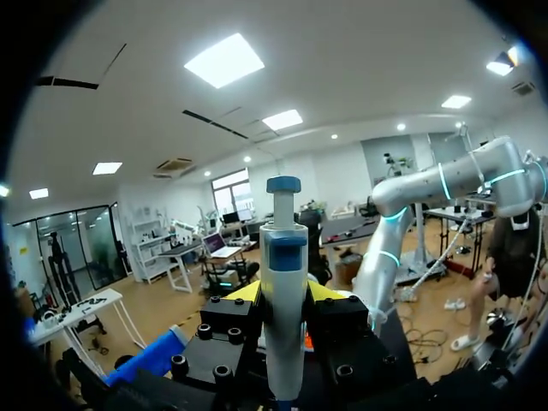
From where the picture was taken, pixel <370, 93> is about 218 centimeters away.
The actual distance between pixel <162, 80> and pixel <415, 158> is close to 618 centimeters.
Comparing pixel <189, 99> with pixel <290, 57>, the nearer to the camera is pixel <290, 57>.
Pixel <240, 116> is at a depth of 244 centimeters.
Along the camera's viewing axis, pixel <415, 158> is 433 centimeters out.
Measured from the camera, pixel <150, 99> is 126 centimeters away.
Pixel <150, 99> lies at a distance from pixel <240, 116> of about 143 centimeters.
